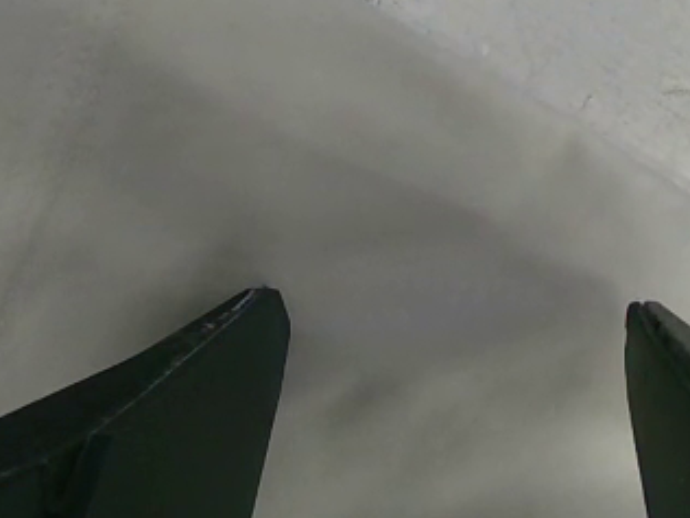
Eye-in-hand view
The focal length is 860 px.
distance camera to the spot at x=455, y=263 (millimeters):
164
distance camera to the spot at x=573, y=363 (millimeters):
175
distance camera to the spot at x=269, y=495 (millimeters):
168
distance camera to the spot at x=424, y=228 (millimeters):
161
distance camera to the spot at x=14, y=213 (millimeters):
146
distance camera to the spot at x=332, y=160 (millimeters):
155
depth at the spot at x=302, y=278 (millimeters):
159
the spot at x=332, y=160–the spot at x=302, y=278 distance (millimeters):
22
